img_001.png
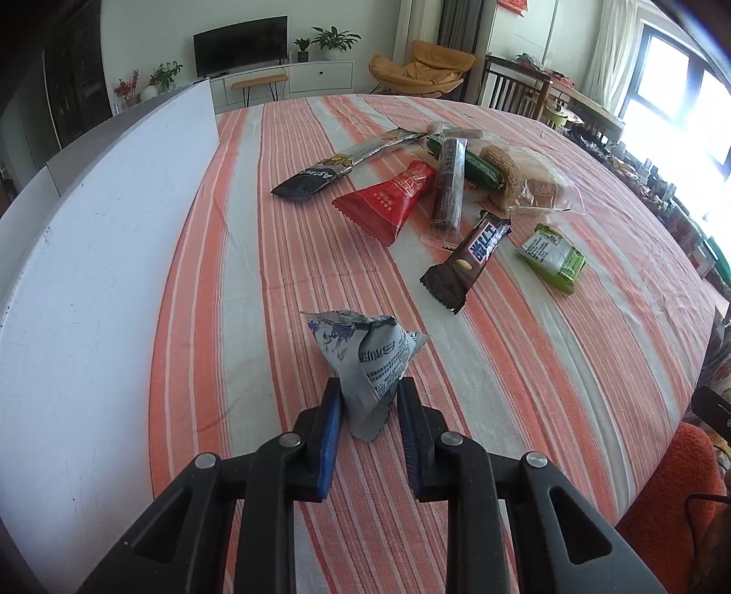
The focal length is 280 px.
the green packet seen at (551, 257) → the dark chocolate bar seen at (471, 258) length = 8 cm
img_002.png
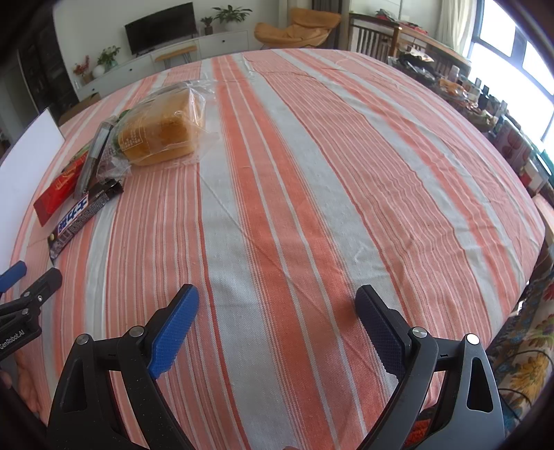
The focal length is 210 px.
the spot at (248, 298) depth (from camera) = 12 cm
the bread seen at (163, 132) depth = 14 cm
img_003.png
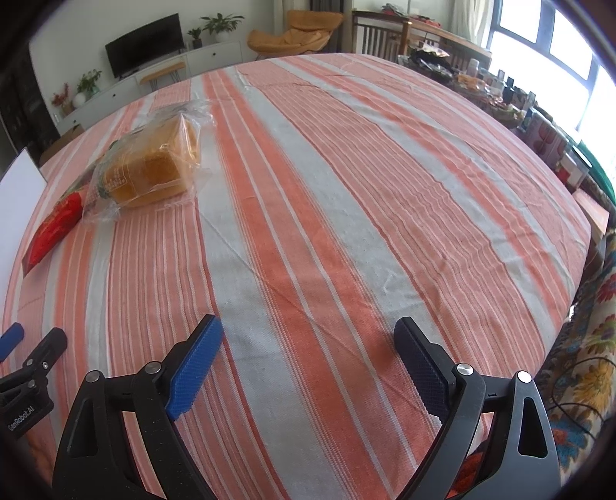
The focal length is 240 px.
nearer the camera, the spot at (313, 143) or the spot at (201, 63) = the spot at (313, 143)
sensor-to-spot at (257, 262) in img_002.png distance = 13 cm
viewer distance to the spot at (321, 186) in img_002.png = 16 cm
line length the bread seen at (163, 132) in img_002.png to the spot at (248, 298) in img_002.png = 14 cm
